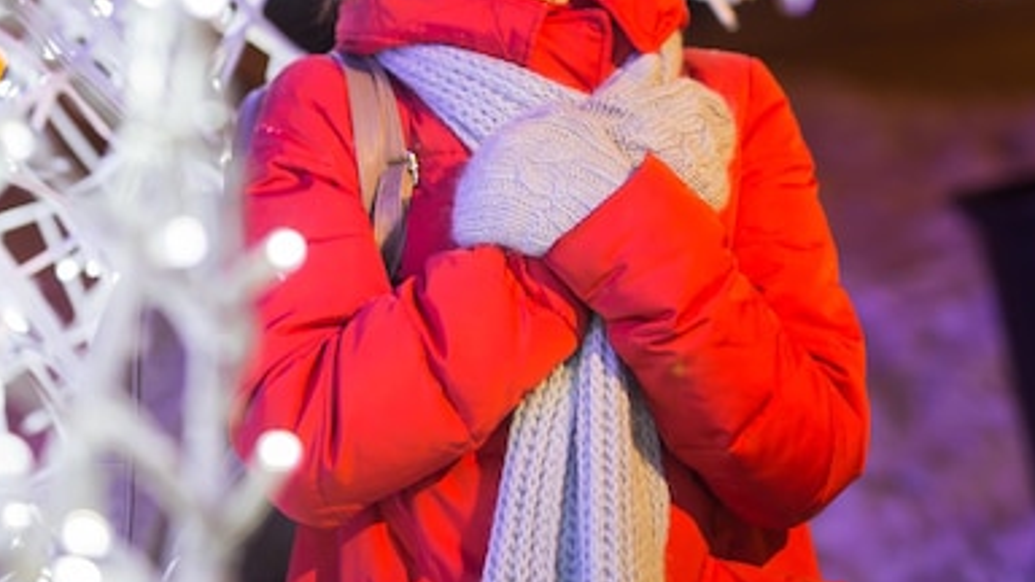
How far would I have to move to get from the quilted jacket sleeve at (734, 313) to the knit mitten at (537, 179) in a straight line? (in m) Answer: 0.181 m
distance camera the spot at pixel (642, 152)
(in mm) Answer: 1679 mm
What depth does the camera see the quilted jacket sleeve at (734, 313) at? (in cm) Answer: 163.1 cm
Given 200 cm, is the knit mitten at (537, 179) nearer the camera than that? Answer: yes
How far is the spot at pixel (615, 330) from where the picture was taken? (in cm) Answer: 164.8 cm
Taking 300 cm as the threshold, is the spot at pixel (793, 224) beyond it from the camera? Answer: no
